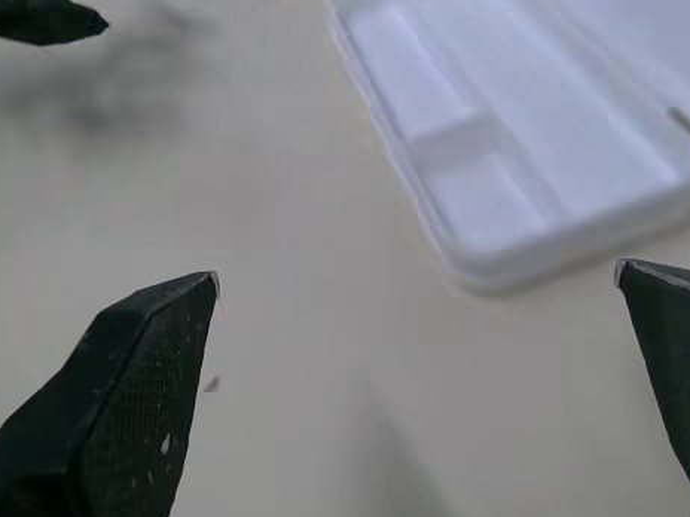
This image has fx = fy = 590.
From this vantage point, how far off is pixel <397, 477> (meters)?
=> 0.150 m.
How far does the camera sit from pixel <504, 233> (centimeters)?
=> 18.9 cm.
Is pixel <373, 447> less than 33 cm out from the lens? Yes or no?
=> Yes.
